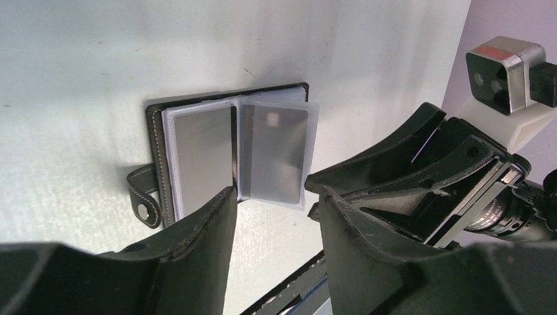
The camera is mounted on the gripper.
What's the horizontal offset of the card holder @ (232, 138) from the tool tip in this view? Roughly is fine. left 4 cm
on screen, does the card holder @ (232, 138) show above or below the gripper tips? above
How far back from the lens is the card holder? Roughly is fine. 23 cm
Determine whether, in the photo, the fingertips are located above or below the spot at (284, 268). above
